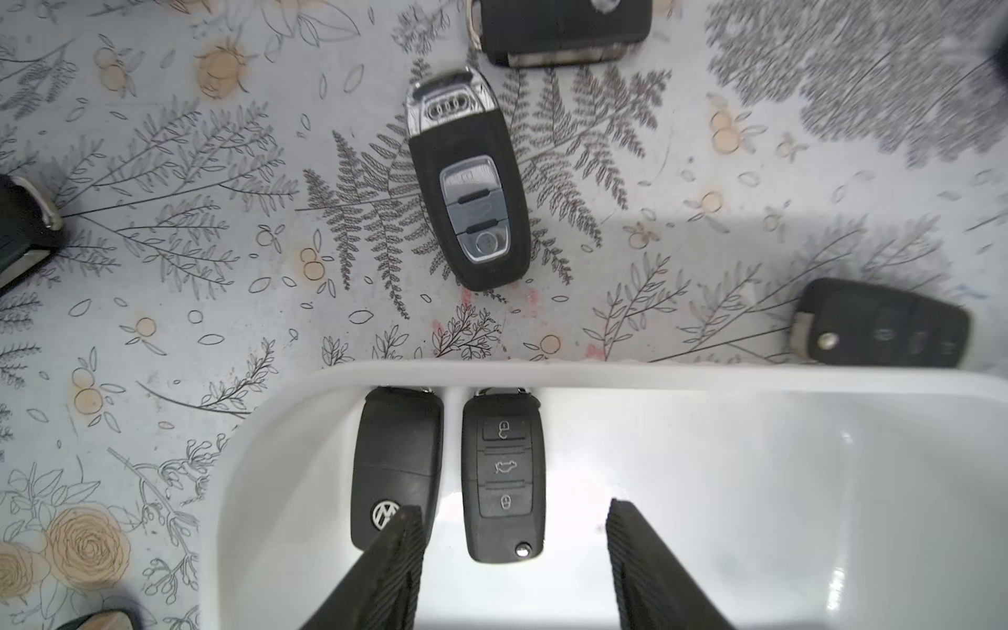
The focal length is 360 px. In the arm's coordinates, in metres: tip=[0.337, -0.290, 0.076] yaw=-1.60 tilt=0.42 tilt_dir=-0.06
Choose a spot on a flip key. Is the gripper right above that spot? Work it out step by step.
Flip key: at (561, 27)
Going straight down, the gripper lands at: (509, 449)
Error right in the picture ≈ 0.020 m
Error up in the picture ≈ 0.149 m
Picture right, in the arm's axes = (cos(yaw), sin(yaw)) = (cos(-1.60), sin(-1.60)) = (-0.029, -1.000)
Picture up, in the arm's axes = (-sin(yaw), cos(yaw)) = (1.000, -0.029)
Move = error right × picture right + error up × picture up = 0.020 × (-0.029, -1.000) + 0.149 × (1.000, -0.029) = (0.148, -0.024) m
New position = tip + move = (0.337, -0.290) + (0.148, -0.024) = (0.485, -0.314) m
Length of the move = √(0.148² + (-0.024)²) = 0.150 m
Lined up (within 0.02 m)? 0.150 ≥ 0.02, so no
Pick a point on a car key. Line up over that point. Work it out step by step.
Car key: at (503, 469)
Going straight down, the gripper lands at: (509, 449)
Error right in the picture ≈ -0.003 m
Error up in the picture ≈ -0.007 m
Picture right, in the arm's axes = (cos(yaw), sin(yaw)) = (cos(-1.60), sin(-1.60)) = (-0.029, -1.000)
Picture up, in the arm's axes = (-sin(yaw), cos(yaw)) = (1.000, -0.029)
Move = error right × picture right + error up × picture up = -0.003 × (-0.029, -1.000) + (-0.007) × (1.000, -0.029) = (-0.007, 0.003) m
New position = tip + move = (0.337, -0.290) + (-0.007, 0.003) = (0.330, -0.287) m
Length of the move = √((-0.007)² + 0.003²) = 0.008 m
Already lined up (within 0.02 m)? 0.008 < 0.02, so yes
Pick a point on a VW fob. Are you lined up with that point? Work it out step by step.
VW fob: at (395, 464)
Going straight down, the gripper lands at: (509, 449)
Error right in the picture ≈ -0.046 m
Error up in the picture ≈ -0.005 m
Picture right, in the arm's axes = (cos(yaw), sin(yaw)) = (cos(-1.60), sin(-1.60)) = (-0.029, -1.000)
Picture up, in the arm's axes = (-sin(yaw), cos(yaw)) = (1.000, -0.029)
Move = error right × picture right + error up × picture up = -0.046 × (-0.029, -1.000) + (-0.005) × (1.000, -0.029) = (-0.004, 0.046) m
New position = tip + move = (0.337, -0.290) + (-0.004, 0.046) = (0.333, -0.244) m
Length of the move = √((-0.004)² + 0.046²) = 0.046 m
Lined up (within 0.02 m)? 0.046 ≥ 0.02, so no
